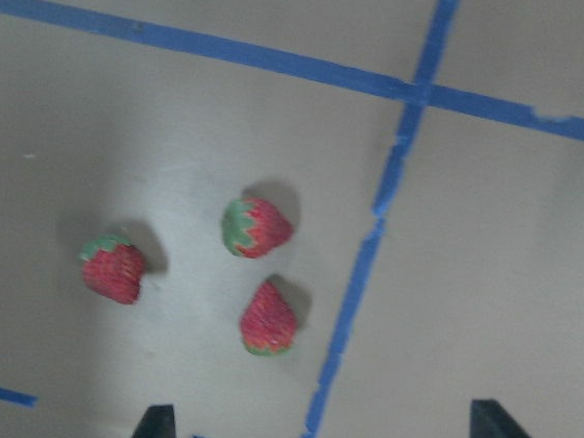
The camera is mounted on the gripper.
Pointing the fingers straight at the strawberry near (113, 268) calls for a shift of 9.9cm to the left and 3.4cm up.
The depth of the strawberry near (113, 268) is 24.6cm.
